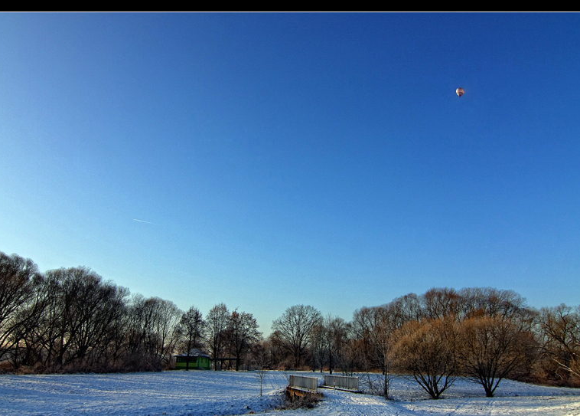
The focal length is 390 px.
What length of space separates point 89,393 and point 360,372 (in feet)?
90.4

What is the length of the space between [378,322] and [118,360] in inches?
1144

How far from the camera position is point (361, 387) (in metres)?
29.0

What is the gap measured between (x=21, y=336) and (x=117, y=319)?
11890 millimetres

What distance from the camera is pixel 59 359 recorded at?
37799 millimetres

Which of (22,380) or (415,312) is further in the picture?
(415,312)

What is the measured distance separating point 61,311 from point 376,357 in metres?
33.7

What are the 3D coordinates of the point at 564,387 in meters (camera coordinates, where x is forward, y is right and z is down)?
(12.93, 9.08, 5.96)

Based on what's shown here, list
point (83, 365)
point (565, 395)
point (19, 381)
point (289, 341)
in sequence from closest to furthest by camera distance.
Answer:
point (565, 395)
point (19, 381)
point (83, 365)
point (289, 341)

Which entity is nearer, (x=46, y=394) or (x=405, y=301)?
(x=46, y=394)

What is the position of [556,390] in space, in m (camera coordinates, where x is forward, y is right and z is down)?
(13.86, 9.48, 6.50)

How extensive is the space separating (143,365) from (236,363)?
18.6 m

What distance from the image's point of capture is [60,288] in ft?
136

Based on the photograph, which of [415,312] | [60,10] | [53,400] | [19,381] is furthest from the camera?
[415,312]

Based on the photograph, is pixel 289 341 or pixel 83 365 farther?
pixel 289 341

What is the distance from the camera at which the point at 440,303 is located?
46075 millimetres

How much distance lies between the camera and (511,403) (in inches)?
716

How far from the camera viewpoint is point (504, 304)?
32.2 m

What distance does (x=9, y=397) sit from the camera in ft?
57.9

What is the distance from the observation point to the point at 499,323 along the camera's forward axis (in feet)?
77.1

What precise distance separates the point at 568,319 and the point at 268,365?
42.3 meters

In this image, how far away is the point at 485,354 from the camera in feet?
77.2

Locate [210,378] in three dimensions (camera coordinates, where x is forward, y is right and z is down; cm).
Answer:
(3497, -742, 1585)
